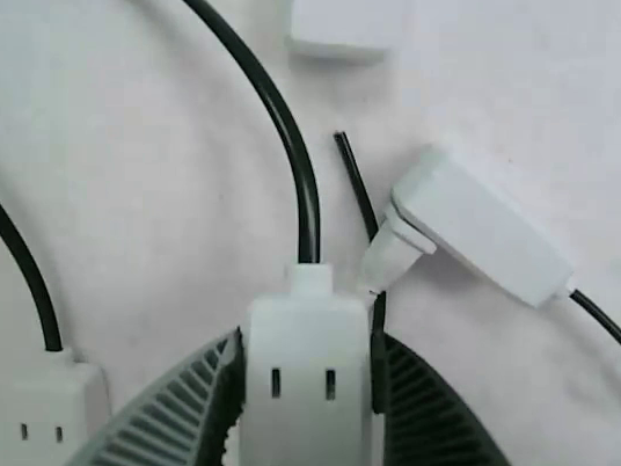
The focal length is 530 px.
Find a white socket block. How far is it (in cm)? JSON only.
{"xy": [305, 423], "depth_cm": 12.0}
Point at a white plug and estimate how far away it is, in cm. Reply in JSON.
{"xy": [343, 16], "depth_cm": 15.0}
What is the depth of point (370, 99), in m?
0.171
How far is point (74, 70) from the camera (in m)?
0.175
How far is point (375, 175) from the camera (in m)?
0.178
